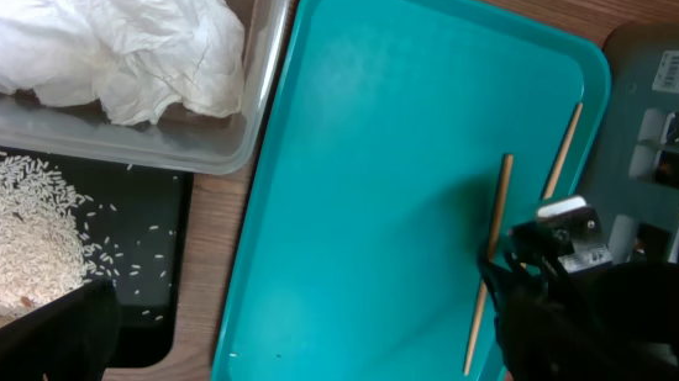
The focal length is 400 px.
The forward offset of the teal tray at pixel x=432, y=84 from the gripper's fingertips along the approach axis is 273 mm.
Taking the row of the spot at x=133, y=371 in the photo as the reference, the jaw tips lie above it.
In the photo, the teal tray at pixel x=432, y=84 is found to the right of the gripper.
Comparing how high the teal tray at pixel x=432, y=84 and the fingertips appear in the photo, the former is higher.
